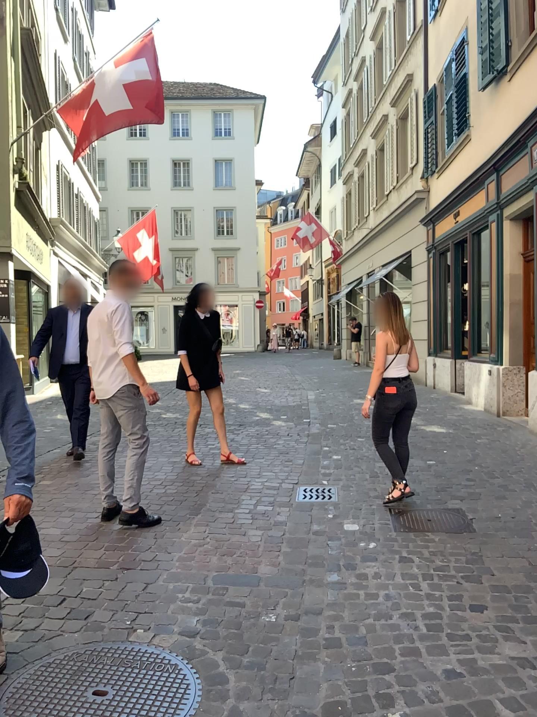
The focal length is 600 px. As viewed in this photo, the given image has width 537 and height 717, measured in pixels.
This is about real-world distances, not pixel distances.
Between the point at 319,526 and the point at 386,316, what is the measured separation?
5.09ft

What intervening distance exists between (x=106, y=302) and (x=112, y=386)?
1.82ft

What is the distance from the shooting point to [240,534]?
3.77m

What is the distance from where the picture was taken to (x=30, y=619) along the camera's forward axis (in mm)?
2707

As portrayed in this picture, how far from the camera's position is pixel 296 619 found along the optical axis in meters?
2.72

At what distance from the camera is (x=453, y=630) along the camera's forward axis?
2.57 m

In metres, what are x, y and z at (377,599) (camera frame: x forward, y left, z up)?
(2.89, -0.52, -1.17)

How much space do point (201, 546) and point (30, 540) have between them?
186 centimetres

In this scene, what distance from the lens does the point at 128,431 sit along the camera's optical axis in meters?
3.99

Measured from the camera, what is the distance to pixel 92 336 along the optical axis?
13.0 ft

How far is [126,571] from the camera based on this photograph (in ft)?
10.6

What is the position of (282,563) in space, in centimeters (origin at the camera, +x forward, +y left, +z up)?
(335, -7, -115)

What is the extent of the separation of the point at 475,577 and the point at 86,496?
2889 mm

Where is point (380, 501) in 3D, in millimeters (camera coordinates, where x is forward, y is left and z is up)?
(4473, -826, -1079)

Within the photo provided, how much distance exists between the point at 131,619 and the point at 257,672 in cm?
70

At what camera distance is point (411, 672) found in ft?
7.46

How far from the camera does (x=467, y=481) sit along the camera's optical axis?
4.75m

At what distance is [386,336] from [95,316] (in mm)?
2052
